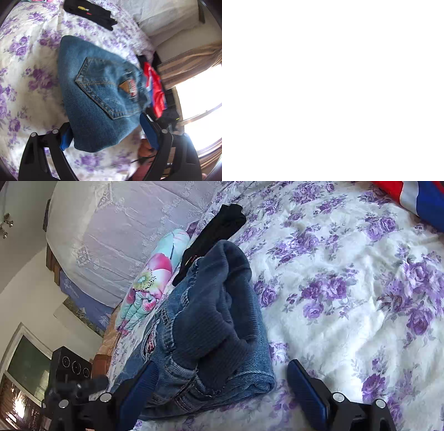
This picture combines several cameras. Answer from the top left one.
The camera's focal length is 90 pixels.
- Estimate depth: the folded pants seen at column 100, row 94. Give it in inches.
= 4.4
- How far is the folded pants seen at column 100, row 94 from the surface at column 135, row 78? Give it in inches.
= 4.4
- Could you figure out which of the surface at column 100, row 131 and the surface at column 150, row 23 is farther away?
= surface at column 150, row 23
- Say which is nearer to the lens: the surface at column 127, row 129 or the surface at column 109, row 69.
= surface at column 127, row 129
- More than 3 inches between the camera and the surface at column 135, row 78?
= Yes.
